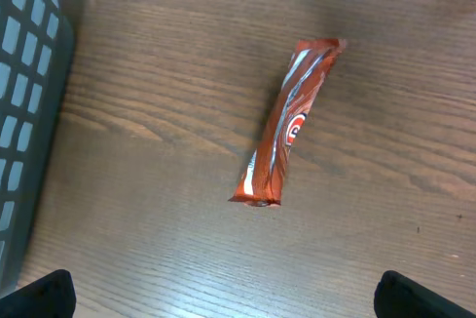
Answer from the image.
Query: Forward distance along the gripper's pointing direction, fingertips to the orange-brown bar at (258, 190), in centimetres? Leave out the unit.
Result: 16.5
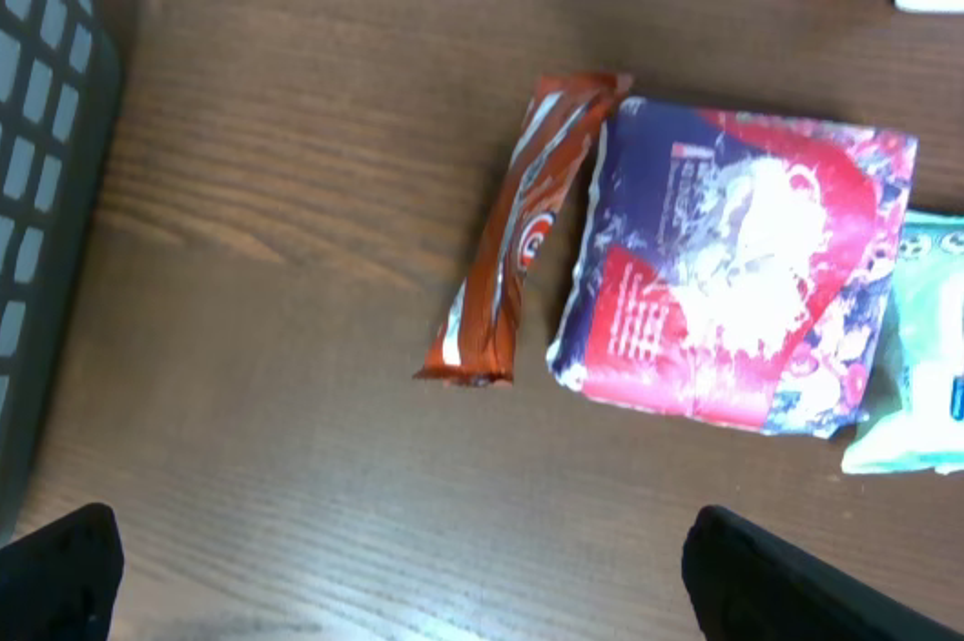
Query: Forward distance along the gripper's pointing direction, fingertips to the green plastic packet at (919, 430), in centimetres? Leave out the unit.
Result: 13.2
